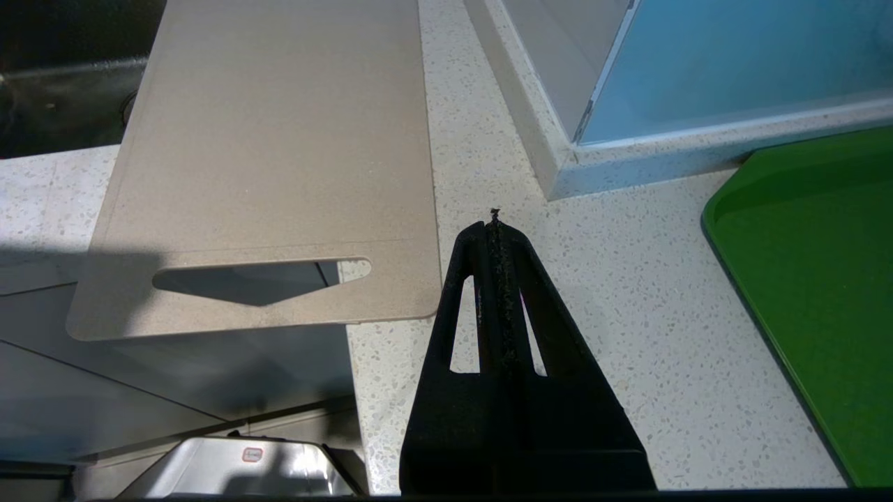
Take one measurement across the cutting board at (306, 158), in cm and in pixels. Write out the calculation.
Physical size ≈ 25.9 cm
Edge pixels: (113, 171), (429, 150)
Size in the image = √((429 − 113)² + (171 − 150)²) = 317 px
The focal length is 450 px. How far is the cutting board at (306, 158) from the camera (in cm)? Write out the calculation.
Depth = focal length × physical size ÷ size in the image = 450 × 25.9 ÷ 317 = 36.8 cm
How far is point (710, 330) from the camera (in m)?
0.32
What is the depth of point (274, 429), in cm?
112.8
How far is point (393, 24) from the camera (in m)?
0.46
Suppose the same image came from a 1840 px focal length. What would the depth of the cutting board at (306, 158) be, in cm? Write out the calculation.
Depth = focal length × physical size ÷ size in the image = 1840 × 25.9 ÷ 317 = 150.3 cm
